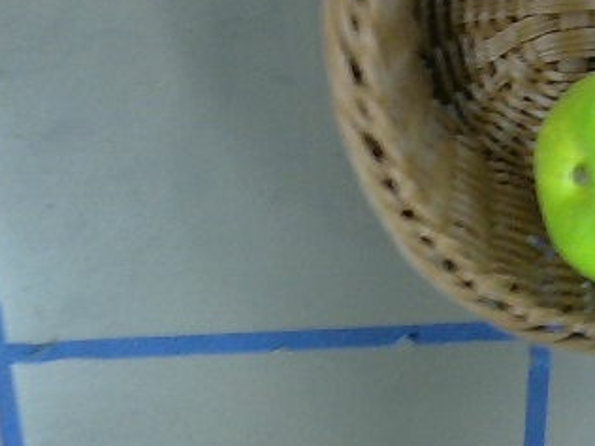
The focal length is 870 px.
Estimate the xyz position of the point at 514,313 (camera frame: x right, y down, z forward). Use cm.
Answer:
(7.7, 3.2, 30.4)

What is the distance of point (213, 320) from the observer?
38.2 centimetres

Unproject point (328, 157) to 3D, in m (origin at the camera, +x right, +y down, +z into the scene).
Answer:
(0.013, -0.027, 0.359)

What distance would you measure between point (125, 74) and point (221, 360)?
0.132 m

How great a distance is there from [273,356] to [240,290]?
0.035 m

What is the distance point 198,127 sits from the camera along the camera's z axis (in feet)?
1.160

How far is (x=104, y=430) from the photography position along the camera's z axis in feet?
1.307

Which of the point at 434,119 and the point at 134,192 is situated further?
the point at 134,192

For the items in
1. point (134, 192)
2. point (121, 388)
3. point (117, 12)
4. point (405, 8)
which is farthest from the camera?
point (121, 388)

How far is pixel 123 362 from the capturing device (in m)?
0.387

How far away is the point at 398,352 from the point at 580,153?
14.2 centimetres

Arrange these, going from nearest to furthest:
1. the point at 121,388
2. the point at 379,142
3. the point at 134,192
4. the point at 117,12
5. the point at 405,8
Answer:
the point at 379,142 → the point at 405,8 → the point at 117,12 → the point at 134,192 → the point at 121,388

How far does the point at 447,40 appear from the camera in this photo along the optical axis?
0.338 m

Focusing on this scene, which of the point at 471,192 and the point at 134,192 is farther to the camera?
the point at 134,192

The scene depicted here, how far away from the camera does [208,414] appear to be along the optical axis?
0.398m

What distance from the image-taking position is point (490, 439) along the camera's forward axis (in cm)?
40.7

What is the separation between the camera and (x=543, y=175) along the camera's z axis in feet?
0.988

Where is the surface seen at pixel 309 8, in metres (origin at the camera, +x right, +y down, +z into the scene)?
(0.005, -0.083, 0.339)

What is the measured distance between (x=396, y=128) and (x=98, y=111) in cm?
13.0

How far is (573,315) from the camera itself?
0.997 ft

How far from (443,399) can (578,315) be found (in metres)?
0.112

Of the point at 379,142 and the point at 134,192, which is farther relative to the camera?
the point at 134,192
